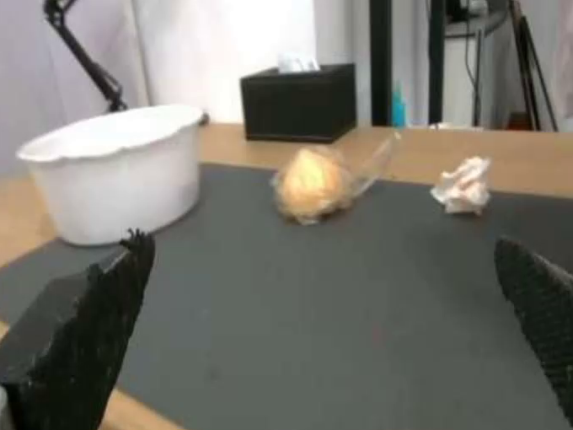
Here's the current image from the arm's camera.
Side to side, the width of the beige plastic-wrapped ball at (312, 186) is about 0.09 m.
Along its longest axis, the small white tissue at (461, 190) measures 0.06 m.
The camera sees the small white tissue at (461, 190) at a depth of 0.45 m.
